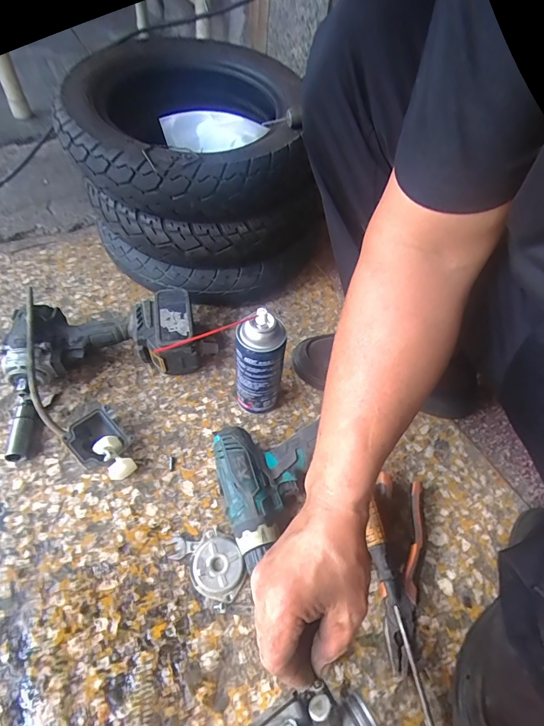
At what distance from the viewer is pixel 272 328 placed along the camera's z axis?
1.391 feet

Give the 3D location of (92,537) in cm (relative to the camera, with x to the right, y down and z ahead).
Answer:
(-20.0, 19.5, 43.1)

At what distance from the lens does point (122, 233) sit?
0.552 meters

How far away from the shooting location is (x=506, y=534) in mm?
466

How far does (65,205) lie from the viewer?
70.9 cm

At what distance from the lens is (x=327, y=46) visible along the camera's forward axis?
0.307 metres

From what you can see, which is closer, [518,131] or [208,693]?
[518,131]

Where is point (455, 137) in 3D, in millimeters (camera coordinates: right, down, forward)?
(104, -127, 219)

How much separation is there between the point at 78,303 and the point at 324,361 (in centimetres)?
40.4

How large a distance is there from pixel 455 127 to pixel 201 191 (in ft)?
1.083

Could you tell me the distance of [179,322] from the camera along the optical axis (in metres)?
0.528

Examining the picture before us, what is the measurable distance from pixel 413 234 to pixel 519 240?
0.064m

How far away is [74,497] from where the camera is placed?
45.5 cm

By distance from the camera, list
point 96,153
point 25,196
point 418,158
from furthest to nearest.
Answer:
point 25,196, point 96,153, point 418,158

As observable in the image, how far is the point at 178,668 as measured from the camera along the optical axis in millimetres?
371

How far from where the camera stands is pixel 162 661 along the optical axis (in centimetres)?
37.3

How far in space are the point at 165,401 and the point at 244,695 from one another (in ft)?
1.093

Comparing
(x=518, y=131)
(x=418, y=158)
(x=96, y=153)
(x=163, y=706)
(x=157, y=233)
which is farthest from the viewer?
(x=157, y=233)

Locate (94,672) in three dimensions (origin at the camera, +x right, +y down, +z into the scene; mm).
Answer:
(-167, 291, 364)

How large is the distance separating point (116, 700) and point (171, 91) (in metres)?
0.737

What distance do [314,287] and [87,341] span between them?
0.378 metres

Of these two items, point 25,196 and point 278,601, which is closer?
point 278,601
